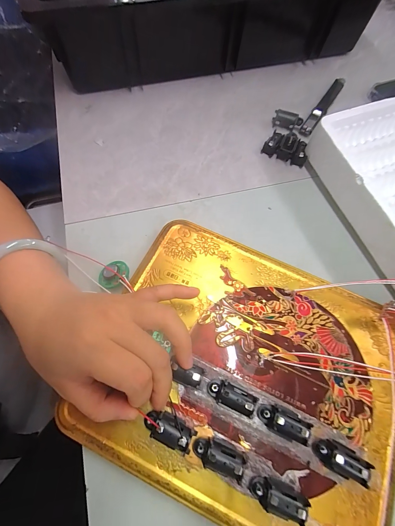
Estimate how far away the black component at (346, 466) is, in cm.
17.2
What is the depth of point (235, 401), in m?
0.174
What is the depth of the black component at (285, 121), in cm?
31.2
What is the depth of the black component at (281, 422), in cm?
17.7
